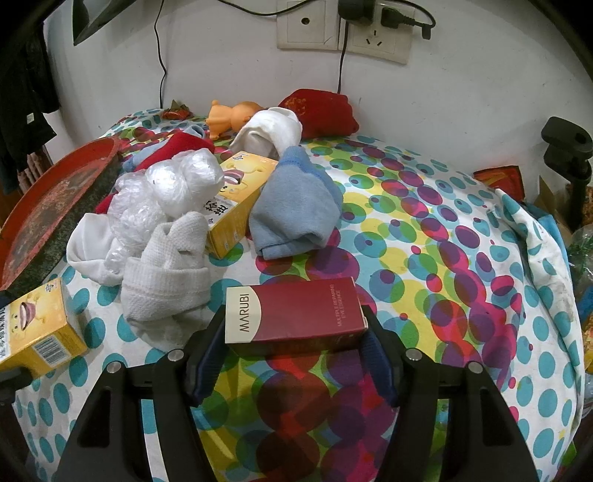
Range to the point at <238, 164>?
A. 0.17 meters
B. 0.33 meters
A
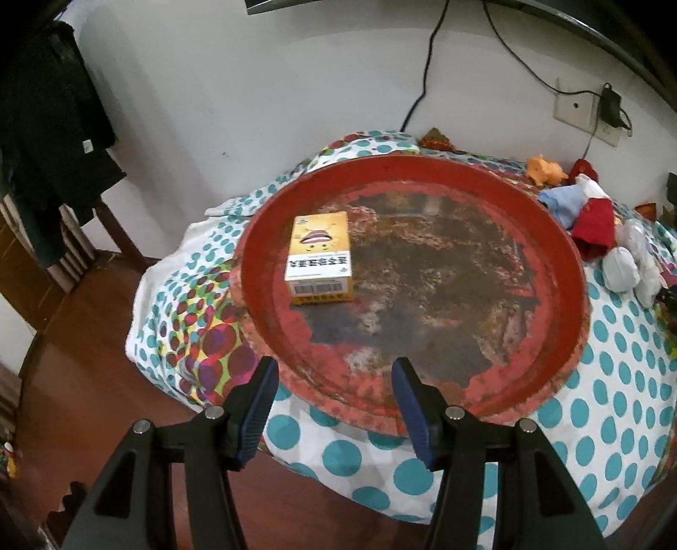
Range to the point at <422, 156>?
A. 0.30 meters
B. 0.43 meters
A
